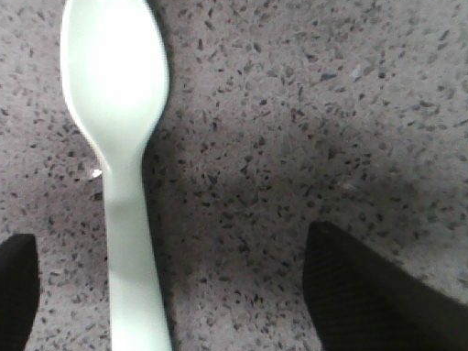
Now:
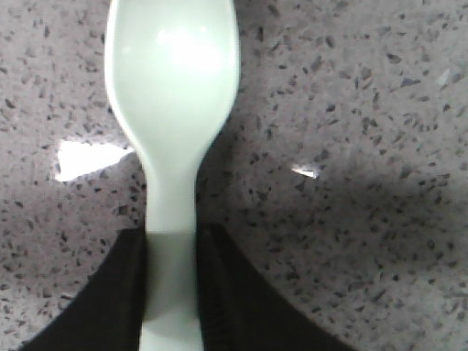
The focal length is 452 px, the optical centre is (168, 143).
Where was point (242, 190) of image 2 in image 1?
[195, 175]
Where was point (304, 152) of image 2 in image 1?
[245, 140]
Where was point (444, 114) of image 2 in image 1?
[360, 102]
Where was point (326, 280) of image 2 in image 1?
[273, 252]
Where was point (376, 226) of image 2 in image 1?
[312, 202]
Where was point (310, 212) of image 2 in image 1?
[254, 191]
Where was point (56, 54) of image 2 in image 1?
[39, 70]
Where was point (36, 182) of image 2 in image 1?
[26, 176]
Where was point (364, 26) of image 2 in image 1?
[284, 33]
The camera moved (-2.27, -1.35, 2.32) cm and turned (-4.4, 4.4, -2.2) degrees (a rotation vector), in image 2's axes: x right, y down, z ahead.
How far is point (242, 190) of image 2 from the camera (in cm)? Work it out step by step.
Match in image 1: (195, 175)
Lens distortion: small
Corrected for the turn = (195, 175) rotated by (4.4, -4.4, 2.2) degrees = (160, 141)
Parallax in x = 160 - 242 = -82 px
Pixels from centre = 160 - 168 = -8 px
Depth = (focal length * move right - pixels from centre * move ahead) / parallax = (452 * (-2.27) - (-8) * 2.32) / (-82) = (-1026.04 - (-18.56)) / (-82) = -1007.48 / (-82) = 12.3 cm
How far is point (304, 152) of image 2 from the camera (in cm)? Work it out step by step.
Match in image 1: (245, 140)
Lens distortion: small
Corrected for the turn = (245, 140) rotated by (4.4, -4.4, 2.2) degrees = (211, 108)
Parallax in x = 211 - 304 = -93 px
Pixels from centre = 211 - 168 = 43 px
Depth = (focal length * move right - pixels from centre * move ahead) / parallax = (452 * (-2.27) - 43 * 2.32) / (-93) = (-1026.04 - 99.76) / (-93) = -1125.8 / (-93) = 12.1 cm
